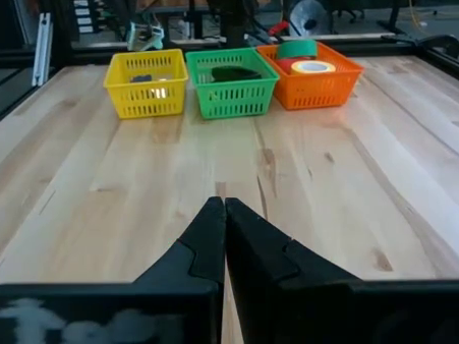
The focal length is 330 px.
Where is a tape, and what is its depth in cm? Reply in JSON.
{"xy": [305, 67], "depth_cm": 46.8}
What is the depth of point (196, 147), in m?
0.395
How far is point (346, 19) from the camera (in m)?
4.161
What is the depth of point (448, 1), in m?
4.241
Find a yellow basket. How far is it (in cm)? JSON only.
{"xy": [154, 98], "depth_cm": 44.9}
